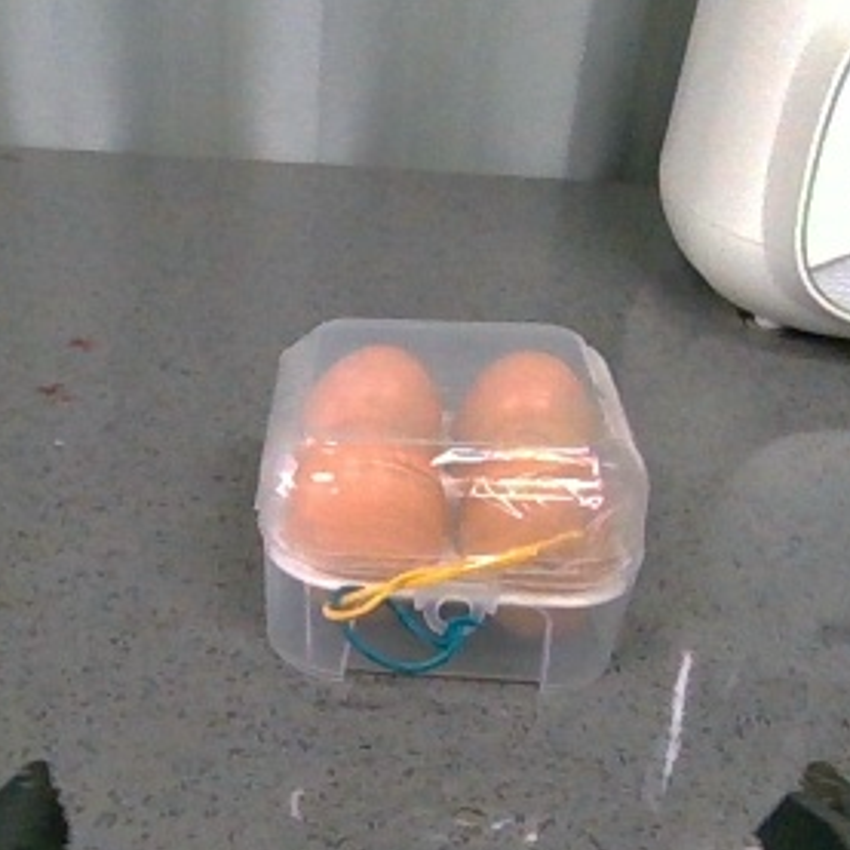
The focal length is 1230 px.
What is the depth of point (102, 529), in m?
0.382
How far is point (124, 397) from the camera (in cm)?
46.0
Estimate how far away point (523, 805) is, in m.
0.290
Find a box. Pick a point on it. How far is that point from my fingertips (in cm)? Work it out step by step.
Where the fingertips would meet: at (409, 808), depth ≈ 10.2 cm
Box: at (449, 486), depth ≈ 31.3 cm
Ahead = object depth − fingertip depth = 31.3 − 10.2 = 21.1 cm
Right of the fingertips ≈ 2.9 cm
Down from the fingertips ≈ -3.8 cm
Straight-line distance = √(ahead² + right² + down²) = √(21.1² + 2.9² + (-3.8)²) = 21.6 cm
